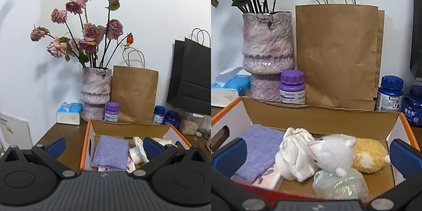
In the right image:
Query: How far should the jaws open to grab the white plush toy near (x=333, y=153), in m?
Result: 0.054 metres
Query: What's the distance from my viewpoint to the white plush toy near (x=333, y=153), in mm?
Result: 258 millimetres
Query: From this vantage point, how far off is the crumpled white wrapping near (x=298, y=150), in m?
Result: 0.296 metres
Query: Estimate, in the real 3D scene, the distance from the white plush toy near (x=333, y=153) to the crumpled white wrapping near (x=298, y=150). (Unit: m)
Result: 0.061 metres
